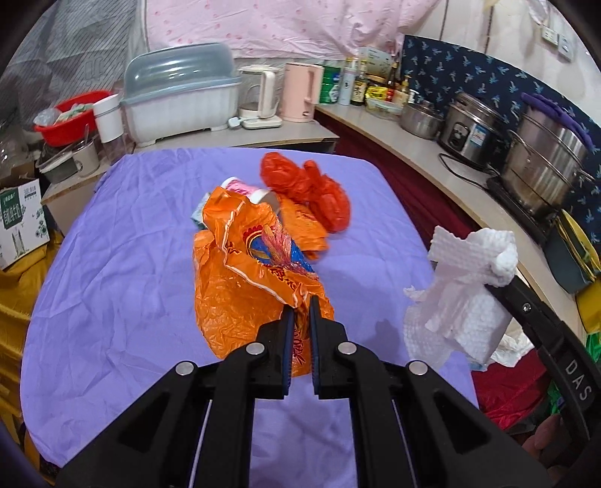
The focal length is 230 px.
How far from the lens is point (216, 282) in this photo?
0.134 metres

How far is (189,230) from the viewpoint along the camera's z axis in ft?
1.062

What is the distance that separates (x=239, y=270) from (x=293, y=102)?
2.790 feet

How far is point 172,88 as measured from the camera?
475 millimetres

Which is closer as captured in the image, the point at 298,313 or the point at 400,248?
the point at 298,313

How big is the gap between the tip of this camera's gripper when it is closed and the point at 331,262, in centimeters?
20.1

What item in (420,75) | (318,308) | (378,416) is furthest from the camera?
(420,75)

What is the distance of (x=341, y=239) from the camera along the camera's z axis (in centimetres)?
36.2

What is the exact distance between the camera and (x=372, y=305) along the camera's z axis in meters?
0.287

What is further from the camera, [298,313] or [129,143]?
[129,143]

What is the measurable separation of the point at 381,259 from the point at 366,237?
0.048 metres

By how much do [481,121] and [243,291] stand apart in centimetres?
92.8

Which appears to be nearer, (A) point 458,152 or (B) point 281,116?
(A) point 458,152

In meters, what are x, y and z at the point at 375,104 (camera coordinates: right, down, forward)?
(0.325, -0.607, 0.843)

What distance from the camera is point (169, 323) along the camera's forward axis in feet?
0.731

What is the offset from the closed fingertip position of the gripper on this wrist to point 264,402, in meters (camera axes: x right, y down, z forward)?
(-0.036, 0.123, 0.057)

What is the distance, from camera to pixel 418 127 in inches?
29.67

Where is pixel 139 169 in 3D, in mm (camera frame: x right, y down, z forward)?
(-375, -171, 419)

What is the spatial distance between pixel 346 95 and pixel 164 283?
1.049 m

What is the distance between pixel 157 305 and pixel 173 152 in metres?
0.411

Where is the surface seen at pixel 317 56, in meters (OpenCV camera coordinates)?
(0.073, -0.870, 0.813)

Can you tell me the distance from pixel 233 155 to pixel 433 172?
0.527m

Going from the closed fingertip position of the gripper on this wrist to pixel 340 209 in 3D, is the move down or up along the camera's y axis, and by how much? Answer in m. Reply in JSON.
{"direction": "up", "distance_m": 0.084}

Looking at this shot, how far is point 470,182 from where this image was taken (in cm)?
55.9

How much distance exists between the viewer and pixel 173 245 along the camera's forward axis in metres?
0.300

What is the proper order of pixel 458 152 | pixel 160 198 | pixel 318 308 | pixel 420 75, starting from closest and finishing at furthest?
pixel 318 308, pixel 160 198, pixel 458 152, pixel 420 75

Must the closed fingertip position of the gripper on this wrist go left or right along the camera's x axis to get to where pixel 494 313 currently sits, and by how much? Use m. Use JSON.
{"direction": "right", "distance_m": 0.118}
